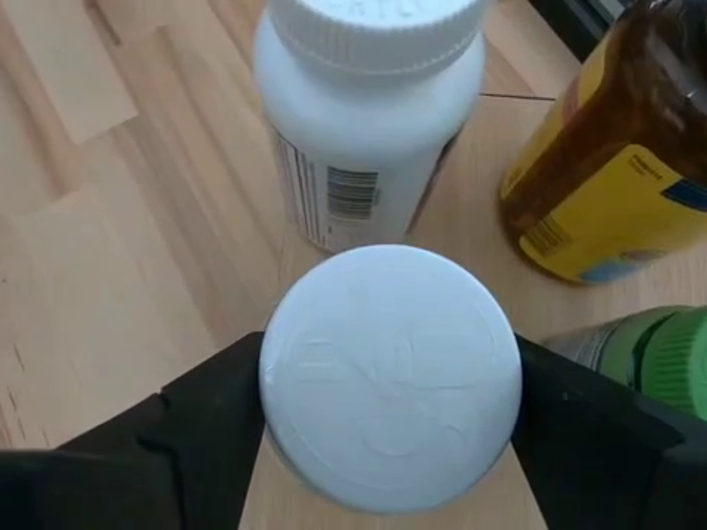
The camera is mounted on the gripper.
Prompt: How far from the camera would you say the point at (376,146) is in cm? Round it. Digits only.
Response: 12

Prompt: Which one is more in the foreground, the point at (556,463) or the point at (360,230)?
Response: point at (556,463)

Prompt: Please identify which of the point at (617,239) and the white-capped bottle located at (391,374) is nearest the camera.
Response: white-capped bottle located at (391,374)

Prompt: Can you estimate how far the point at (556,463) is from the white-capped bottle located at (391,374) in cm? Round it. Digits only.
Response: 3

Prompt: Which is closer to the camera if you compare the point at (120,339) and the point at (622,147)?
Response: point at (622,147)

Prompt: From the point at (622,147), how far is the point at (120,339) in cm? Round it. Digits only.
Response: 23

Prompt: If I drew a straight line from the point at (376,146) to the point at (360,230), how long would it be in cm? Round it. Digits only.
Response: 6

